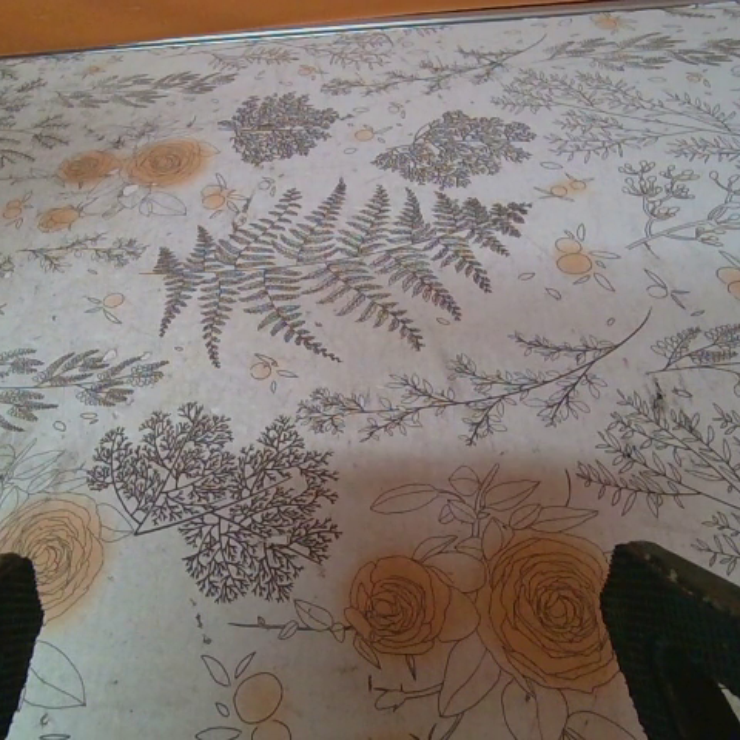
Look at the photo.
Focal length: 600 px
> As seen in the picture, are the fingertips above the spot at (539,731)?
Yes.
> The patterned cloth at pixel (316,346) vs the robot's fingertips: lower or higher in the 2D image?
In the 2D image, the patterned cloth at pixel (316,346) appears higher than the robot's fingertips.
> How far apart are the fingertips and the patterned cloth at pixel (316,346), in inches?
Something like 5.0 in.
